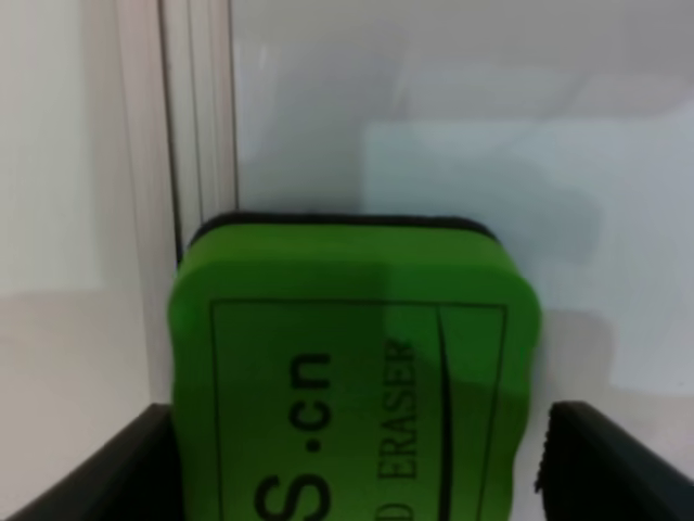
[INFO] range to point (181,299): 10 cm
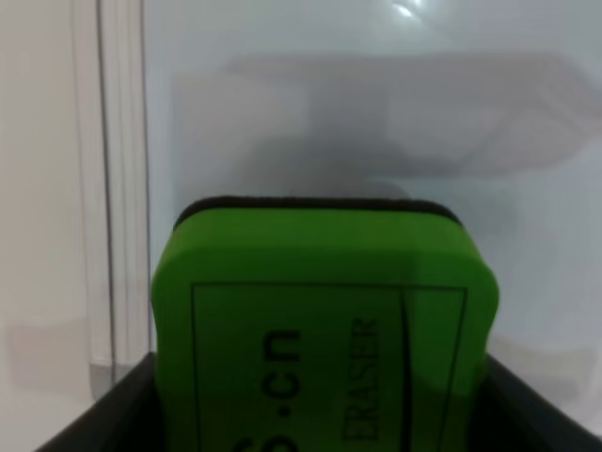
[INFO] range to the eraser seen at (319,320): 9 cm
